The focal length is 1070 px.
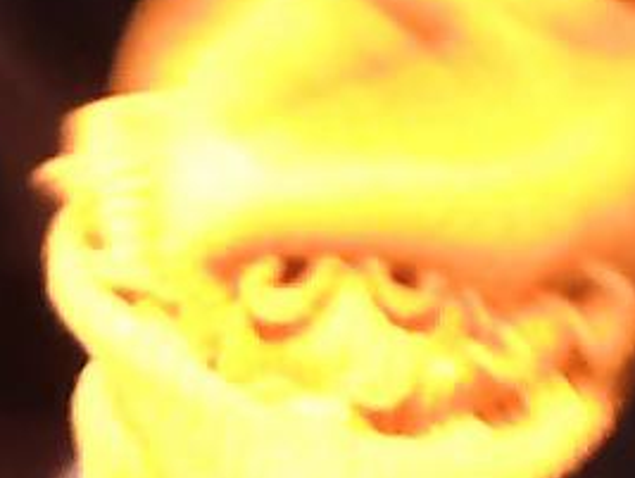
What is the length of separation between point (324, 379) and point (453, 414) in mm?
15

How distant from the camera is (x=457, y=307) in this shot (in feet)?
0.40

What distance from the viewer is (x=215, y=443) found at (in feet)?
0.33

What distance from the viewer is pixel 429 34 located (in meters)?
0.14

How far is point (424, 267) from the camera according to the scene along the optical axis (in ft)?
0.40

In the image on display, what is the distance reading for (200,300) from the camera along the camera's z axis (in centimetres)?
11.4

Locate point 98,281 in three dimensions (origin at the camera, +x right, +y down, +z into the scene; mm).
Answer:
(-23, 4, 111)

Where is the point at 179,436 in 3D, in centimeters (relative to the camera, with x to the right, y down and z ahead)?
(-1.3, 1.9, 10.1)

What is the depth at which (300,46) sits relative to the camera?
14.0 centimetres

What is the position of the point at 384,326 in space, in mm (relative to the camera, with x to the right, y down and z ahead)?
(7, 10, 116)

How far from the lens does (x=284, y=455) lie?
0.322 feet

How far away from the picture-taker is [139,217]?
0.12m

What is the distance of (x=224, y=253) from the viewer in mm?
117
